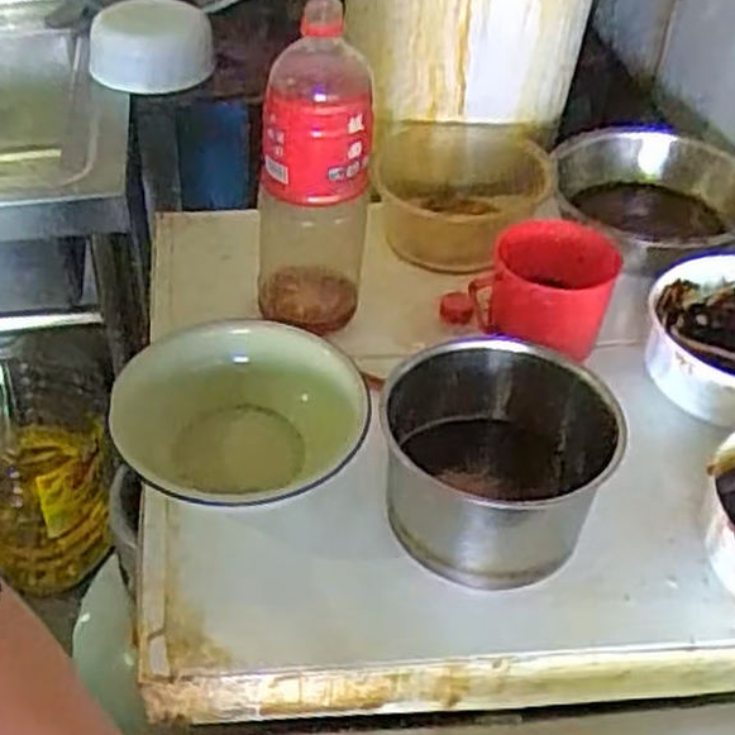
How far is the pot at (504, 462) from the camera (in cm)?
70.8
